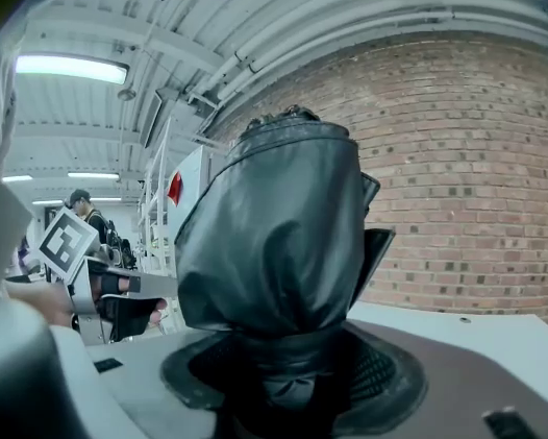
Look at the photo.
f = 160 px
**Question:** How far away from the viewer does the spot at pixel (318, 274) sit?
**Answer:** Roughly 2.8 in from the viewpoint.

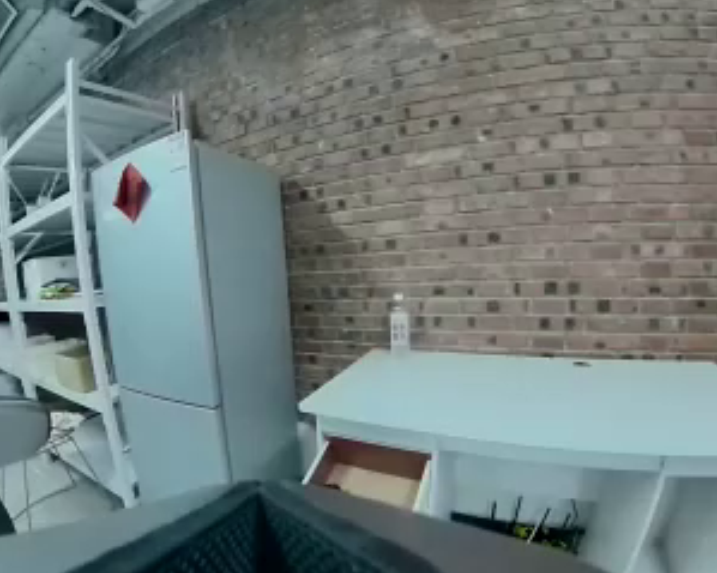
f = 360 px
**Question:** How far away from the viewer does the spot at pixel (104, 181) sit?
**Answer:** Roughly 39.9 in from the viewpoint.

